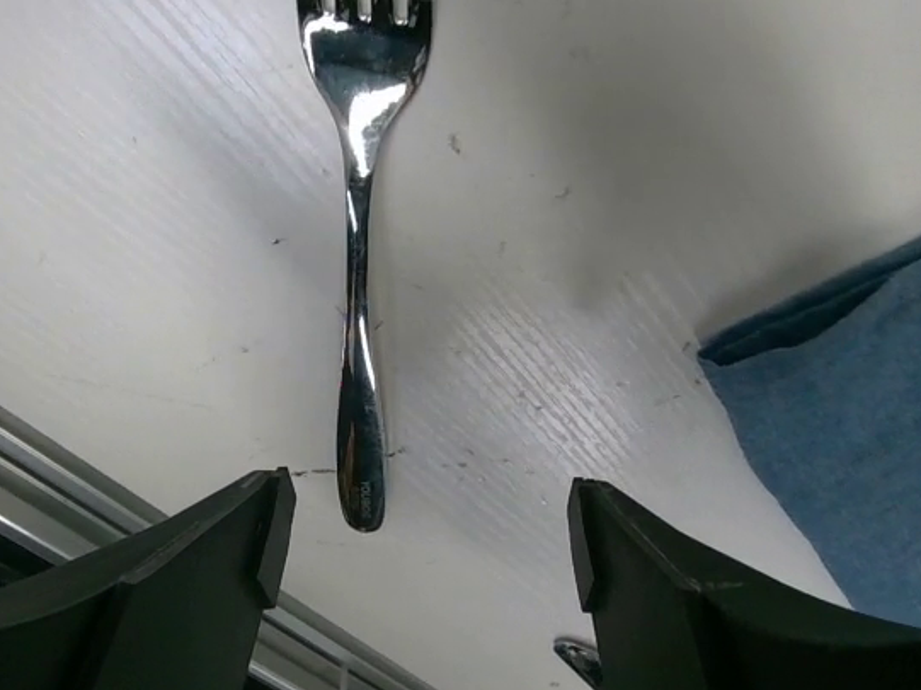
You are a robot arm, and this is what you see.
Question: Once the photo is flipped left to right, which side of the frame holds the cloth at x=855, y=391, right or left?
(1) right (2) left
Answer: (2) left

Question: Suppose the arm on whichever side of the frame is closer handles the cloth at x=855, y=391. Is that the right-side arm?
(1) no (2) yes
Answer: (2) yes

